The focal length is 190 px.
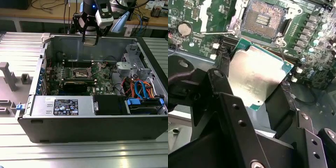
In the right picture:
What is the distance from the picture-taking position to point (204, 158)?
2.53 inches

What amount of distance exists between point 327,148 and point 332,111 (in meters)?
0.203

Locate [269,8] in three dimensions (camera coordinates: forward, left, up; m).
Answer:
(0.284, -0.025, 0.112)

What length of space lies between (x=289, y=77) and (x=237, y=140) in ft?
0.946

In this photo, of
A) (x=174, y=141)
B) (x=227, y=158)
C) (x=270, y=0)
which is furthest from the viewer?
(x=174, y=141)

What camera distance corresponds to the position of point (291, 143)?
10.3 cm

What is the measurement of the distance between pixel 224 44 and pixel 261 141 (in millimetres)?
251

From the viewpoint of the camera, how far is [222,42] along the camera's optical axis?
311 millimetres

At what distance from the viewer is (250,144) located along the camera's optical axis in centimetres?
7.0

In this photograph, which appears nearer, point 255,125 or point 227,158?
point 227,158

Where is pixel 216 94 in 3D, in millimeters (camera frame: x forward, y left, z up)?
(93, 18, -5)

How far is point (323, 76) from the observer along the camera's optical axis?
36.0 cm

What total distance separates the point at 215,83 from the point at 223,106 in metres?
0.022

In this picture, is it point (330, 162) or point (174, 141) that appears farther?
point (174, 141)

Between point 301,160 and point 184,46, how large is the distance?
0.944 feet

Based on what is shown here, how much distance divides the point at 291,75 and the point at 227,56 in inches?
8.59

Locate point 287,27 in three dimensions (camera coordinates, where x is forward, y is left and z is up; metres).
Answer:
(0.298, -0.054, 0.087)

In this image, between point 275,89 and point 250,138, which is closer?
point 250,138

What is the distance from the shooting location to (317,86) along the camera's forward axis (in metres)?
0.370

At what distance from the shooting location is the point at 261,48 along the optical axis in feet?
0.465

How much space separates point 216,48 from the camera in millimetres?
308

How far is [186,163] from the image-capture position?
5.9 centimetres

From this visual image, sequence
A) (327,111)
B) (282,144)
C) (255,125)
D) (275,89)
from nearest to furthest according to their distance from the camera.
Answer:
1. (282,144)
2. (275,89)
3. (255,125)
4. (327,111)
